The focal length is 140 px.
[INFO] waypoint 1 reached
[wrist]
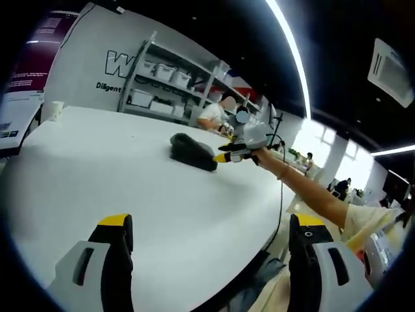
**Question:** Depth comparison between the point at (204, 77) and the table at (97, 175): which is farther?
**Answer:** point at (204, 77)

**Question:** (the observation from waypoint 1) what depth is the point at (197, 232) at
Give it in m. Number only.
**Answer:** 0.216

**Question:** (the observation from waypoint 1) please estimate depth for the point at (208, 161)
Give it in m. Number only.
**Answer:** 0.493

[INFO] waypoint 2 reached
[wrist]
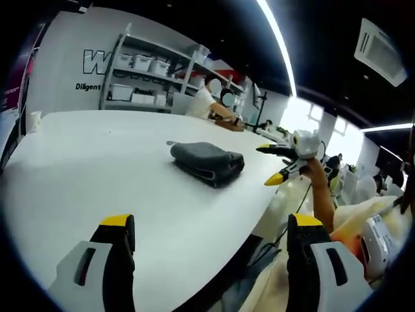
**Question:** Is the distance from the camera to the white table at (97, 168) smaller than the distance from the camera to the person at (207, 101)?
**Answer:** yes

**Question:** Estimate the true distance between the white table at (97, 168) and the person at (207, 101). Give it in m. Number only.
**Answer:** 1.597

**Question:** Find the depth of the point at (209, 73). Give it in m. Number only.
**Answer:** 3.087

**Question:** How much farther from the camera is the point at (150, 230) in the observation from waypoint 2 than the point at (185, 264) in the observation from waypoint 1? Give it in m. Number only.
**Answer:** 0.032

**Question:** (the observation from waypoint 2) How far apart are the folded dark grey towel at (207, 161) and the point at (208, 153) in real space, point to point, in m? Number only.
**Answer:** 0.029

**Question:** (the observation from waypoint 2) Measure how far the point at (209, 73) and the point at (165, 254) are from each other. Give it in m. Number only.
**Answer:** 3.710

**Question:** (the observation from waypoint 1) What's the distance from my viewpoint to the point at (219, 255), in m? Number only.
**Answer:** 0.178

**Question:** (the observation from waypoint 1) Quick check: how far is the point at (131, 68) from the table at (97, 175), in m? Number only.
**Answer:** 2.704

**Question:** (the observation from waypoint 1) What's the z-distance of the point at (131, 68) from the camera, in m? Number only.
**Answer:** 1.904

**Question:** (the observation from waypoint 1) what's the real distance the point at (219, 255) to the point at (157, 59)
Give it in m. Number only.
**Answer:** 3.059

